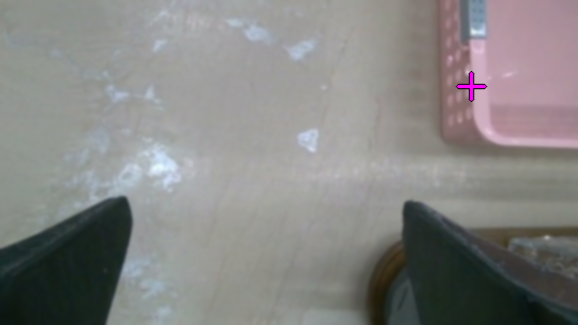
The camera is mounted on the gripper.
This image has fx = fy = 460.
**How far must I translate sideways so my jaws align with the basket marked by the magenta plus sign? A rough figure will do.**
The side offset from the fingertips to the basket marked by the magenta plus sign works out to 119 mm to the right.

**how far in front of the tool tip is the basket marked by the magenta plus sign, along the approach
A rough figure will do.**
For the fingertips to be even with the basket marked by the magenta plus sign, the arm must advance 129 mm.

